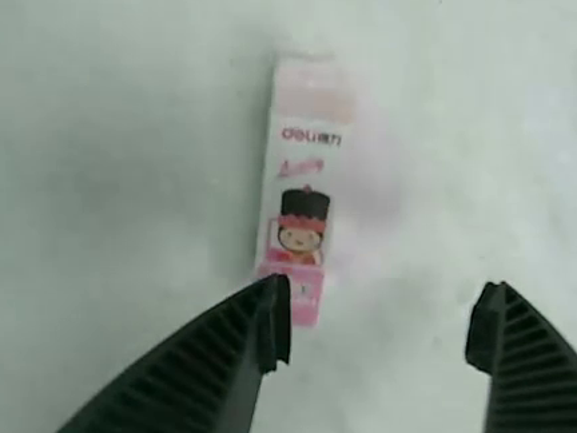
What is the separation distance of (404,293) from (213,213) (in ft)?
0.188

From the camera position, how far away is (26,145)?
158 mm

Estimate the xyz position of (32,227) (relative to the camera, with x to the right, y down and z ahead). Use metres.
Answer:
(-0.069, 0.003, 0.169)

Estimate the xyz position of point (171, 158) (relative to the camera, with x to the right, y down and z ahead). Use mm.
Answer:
(-29, -15, 154)

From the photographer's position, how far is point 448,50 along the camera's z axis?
137 mm

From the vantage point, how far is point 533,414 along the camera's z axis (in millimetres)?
88

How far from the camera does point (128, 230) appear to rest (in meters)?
0.166

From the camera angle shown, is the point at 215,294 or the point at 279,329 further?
the point at 215,294

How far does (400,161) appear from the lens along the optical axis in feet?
0.492

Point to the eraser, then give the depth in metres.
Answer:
(305, 181), 0.143 metres

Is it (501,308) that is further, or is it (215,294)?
(215,294)

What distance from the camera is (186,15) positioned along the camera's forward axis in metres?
0.138

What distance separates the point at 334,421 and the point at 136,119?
4.34 inches

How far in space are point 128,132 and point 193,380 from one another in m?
0.073

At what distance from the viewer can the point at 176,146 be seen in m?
0.153

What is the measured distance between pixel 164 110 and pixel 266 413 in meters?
0.100

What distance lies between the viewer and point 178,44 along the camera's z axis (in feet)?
0.466

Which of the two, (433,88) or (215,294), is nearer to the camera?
(433,88)
